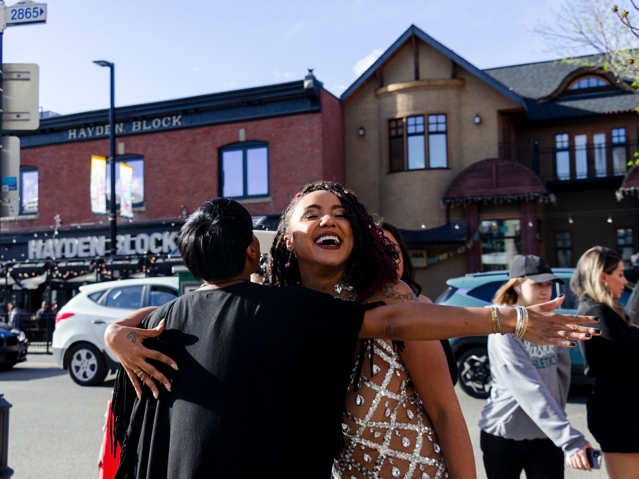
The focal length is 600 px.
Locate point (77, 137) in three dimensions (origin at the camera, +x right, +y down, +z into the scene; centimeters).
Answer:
(-823, -348, 2021)

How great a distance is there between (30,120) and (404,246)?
115 inches

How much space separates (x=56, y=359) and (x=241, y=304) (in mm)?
9116

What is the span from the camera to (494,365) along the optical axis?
3321 mm

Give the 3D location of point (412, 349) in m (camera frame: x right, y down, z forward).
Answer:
(0.29, 0.35, 1.91)

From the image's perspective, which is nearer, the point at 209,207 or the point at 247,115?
the point at 209,207

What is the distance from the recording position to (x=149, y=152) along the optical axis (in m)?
19.2

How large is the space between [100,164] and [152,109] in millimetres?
2456

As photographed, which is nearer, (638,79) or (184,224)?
(184,224)

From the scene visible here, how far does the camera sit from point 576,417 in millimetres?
6994

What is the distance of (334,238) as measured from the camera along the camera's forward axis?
6.82ft

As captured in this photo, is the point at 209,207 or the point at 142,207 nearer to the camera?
the point at 209,207

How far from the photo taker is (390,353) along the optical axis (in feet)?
6.35

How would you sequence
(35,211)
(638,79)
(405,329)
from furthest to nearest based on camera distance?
(35,211), (638,79), (405,329)

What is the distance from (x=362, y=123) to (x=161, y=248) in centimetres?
745

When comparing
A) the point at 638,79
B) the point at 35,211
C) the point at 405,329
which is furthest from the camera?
the point at 35,211

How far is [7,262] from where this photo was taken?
1864cm

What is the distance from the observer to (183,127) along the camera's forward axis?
18909mm

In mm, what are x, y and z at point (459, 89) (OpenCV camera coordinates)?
(4154, -4455, 17925)

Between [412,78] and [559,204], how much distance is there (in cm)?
642

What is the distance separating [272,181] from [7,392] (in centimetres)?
1042

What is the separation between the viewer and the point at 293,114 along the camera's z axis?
1778 centimetres

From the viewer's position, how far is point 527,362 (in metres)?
3.13
